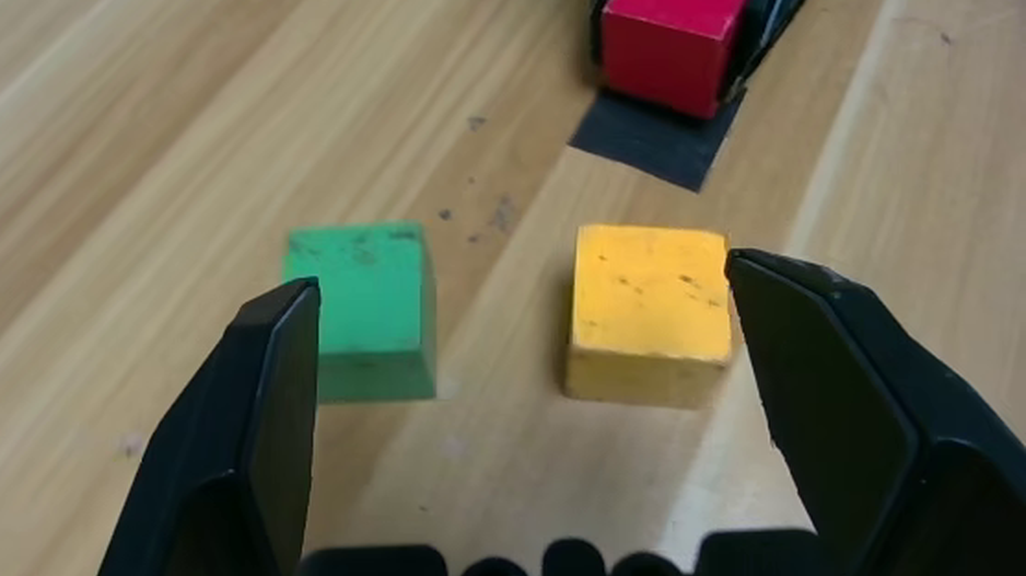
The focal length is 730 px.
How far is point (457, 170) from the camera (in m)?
0.264
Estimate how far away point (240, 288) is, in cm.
24.5
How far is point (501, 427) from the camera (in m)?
0.217
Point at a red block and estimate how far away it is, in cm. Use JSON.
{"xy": [676, 6], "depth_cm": 23.6}
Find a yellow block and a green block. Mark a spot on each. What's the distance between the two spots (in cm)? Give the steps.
Yellow block: at (651, 319), depth ≈ 19.3 cm
Green block: at (373, 269), depth ≈ 20.0 cm
Difference across the image ≈ 7.5 cm
Depth difference = 20.0 - 19.3 = 0.7 cm
Distance = sqrt(difference across the image^2 + depth difference^2) = sqrt(7.5^2 + 0.7^2) = 7.5 cm
